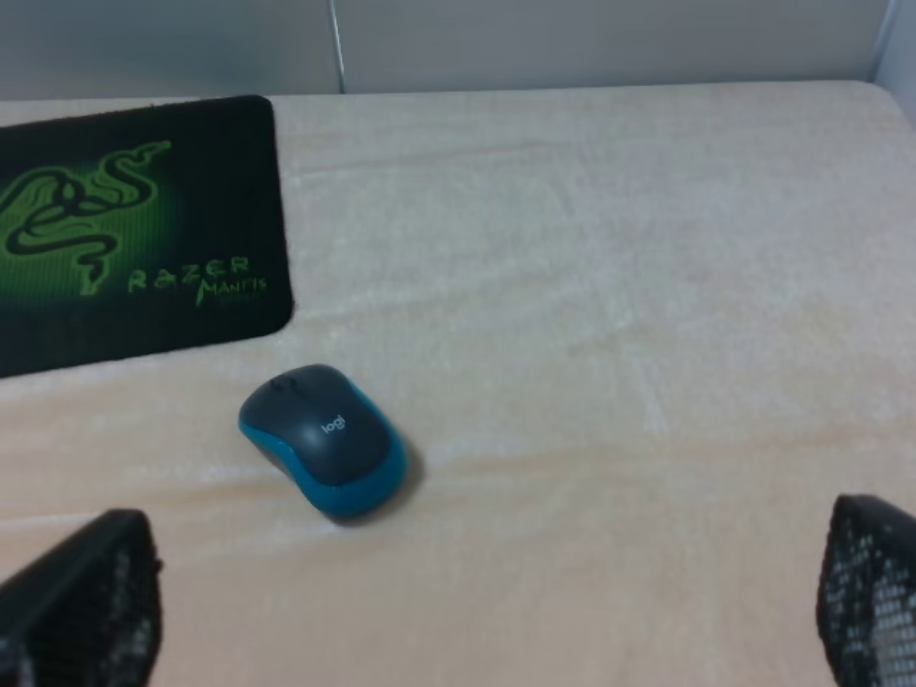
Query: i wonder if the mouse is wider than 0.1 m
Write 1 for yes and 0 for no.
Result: 0
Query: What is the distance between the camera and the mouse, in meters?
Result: 0.403 m
